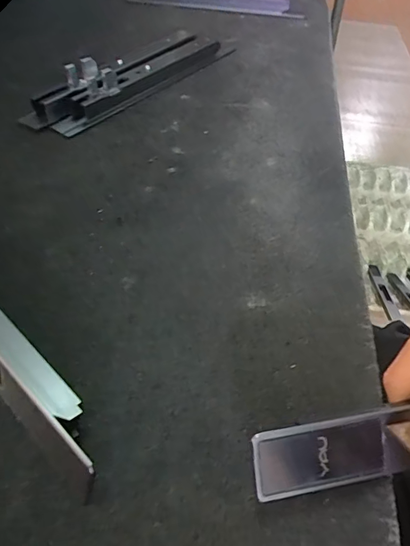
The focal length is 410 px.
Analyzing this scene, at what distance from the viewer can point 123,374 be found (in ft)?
0.646

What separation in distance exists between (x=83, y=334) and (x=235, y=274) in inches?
3.53

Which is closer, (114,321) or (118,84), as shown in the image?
(114,321)

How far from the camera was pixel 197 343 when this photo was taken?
8.23 inches

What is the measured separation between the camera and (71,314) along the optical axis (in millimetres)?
218

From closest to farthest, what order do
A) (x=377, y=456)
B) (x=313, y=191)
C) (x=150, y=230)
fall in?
(x=377, y=456) < (x=150, y=230) < (x=313, y=191)

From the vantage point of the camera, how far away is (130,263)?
0.784 ft

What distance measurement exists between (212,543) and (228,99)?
325mm

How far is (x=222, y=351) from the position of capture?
20.7 cm

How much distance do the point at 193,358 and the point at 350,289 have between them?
9.8cm

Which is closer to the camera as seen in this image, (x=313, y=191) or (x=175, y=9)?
(x=313, y=191)

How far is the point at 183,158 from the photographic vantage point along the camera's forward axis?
304 millimetres

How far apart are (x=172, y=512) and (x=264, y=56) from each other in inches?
16.11

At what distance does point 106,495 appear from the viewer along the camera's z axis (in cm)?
16.3

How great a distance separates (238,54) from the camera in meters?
0.415

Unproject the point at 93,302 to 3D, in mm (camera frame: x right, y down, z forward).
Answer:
(-60, 16, 223)

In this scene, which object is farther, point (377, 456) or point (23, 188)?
point (23, 188)

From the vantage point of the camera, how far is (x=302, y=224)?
26.6 cm

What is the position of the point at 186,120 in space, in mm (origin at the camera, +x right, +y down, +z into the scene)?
(-15, -125, 339)

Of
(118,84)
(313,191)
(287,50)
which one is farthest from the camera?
(287,50)

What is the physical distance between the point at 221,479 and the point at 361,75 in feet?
6.559

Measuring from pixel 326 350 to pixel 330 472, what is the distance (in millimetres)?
63

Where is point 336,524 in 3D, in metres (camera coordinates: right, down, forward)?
(0.051, 0.097, 0.160)
